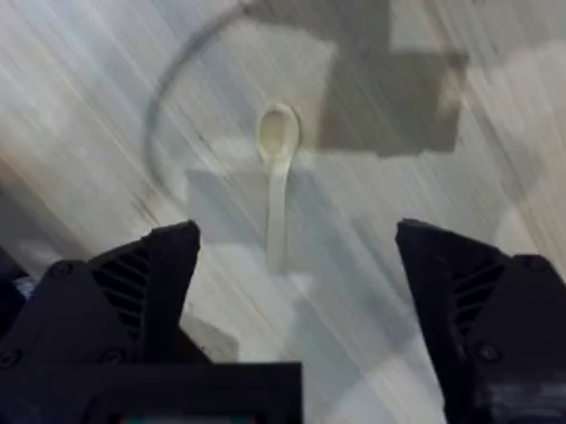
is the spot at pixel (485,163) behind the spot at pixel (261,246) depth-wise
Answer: no
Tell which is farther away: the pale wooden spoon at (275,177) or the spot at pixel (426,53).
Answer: the pale wooden spoon at (275,177)
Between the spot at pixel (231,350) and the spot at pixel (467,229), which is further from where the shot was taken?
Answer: the spot at pixel (231,350)
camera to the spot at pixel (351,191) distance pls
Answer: ~25.5 cm
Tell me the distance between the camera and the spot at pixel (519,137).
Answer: ~22.8 cm
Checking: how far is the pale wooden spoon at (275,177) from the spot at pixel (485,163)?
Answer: ~11.9 cm
